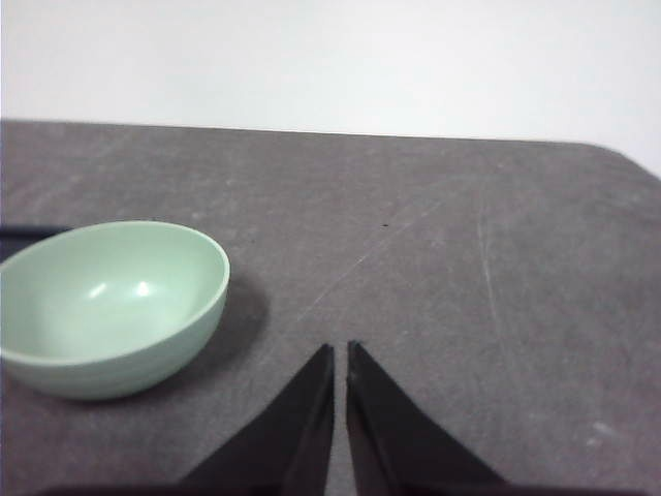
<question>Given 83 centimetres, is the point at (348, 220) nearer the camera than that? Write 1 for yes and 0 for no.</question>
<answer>1</answer>
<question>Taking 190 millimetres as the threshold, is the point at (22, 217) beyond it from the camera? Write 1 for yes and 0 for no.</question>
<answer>1</answer>
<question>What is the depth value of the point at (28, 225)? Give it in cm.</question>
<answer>41.6 centimetres.</answer>
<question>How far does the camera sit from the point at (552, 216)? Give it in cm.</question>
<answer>50.3 centimetres.</answer>
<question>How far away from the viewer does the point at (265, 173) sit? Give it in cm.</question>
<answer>56.6 centimetres.</answer>
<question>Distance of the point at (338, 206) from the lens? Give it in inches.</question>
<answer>19.6 inches.</answer>
